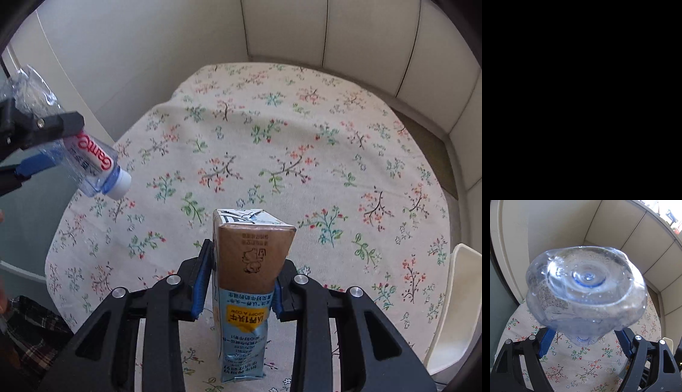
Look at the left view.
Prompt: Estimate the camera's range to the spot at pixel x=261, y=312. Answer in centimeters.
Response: 7.0 cm, roughly.

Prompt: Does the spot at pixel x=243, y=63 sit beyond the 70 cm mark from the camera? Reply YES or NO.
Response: NO.

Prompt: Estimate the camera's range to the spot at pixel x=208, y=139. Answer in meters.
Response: Somewhere near 0.252 m.

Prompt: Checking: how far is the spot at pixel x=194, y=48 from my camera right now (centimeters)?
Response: The camera is 48.1 cm from the spot at pixel x=194, y=48.

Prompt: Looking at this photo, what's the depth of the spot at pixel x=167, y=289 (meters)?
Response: 0.069 m.

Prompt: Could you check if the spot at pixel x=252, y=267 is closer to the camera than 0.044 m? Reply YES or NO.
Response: NO.

